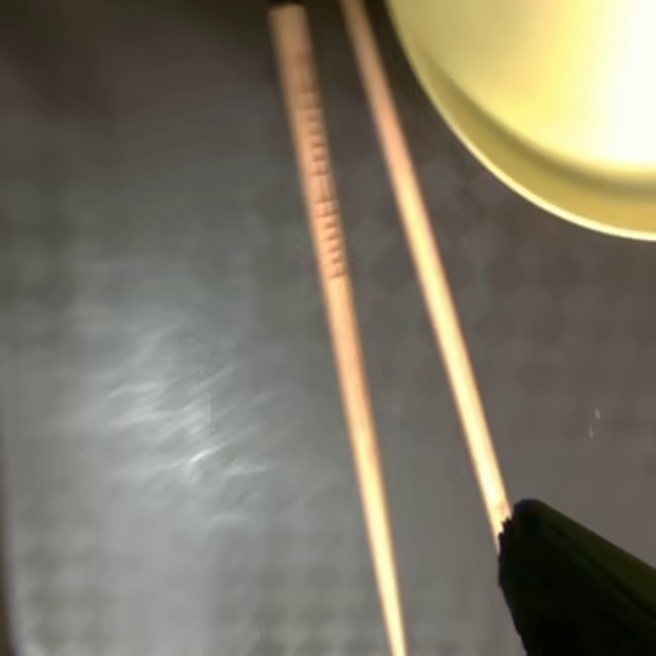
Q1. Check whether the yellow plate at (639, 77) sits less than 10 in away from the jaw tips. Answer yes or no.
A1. Yes.

